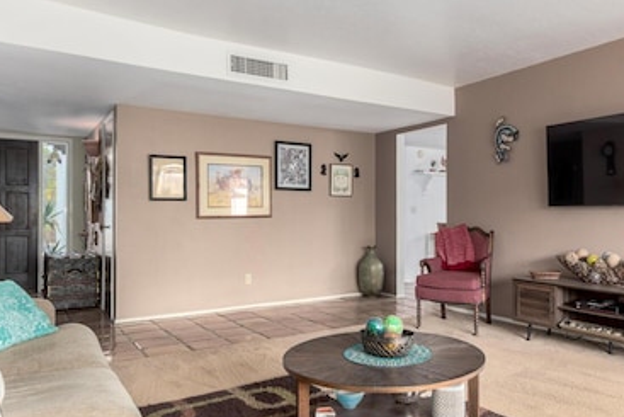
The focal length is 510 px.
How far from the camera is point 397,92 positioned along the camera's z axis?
502 centimetres

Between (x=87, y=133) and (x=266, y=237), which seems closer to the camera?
(x=266, y=237)

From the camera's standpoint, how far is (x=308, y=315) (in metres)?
5.39

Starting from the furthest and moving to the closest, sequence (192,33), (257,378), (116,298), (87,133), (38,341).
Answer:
(87,133), (116,298), (192,33), (257,378), (38,341)

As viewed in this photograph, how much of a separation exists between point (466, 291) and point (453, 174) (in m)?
1.55

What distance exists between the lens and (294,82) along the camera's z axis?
4.46m

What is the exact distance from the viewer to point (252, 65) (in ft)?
14.0

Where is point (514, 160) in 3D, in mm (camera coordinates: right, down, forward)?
(1955, -457, 4668)

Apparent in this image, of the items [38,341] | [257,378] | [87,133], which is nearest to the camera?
[38,341]

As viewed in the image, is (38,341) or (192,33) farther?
(192,33)

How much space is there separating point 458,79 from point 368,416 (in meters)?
3.83

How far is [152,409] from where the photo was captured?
2.80 m

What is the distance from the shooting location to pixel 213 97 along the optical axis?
4.86 metres

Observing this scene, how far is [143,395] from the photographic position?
10.00 ft

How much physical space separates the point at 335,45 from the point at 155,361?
2783mm

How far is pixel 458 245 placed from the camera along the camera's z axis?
191 inches

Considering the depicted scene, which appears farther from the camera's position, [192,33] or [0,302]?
[192,33]

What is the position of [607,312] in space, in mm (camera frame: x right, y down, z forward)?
(2174, 763, 3459)

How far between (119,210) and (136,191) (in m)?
0.24

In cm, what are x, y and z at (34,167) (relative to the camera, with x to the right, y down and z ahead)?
(-371, -55, 753)

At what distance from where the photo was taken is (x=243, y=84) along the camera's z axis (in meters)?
4.29

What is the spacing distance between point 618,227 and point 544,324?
0.97 meters

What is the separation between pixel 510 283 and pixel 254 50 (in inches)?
123
